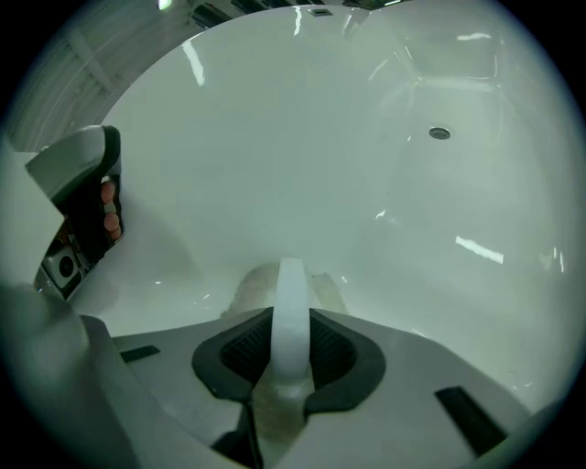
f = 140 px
[INFO] proximity winner the point at column 369, row 187 vs the point at column 370, row 362: the point at column 370, row 362
[INFO] the point at column 374, row 179 to the point at column 370, row 362 straight line: 30.7 centimeters
[INFO] the point at column 396, row 191 z distance from camera: 25.0 centimeters
[INFO] range the point at column 396, row 191 to the point at column 369, row 187: 6.8 centimeters
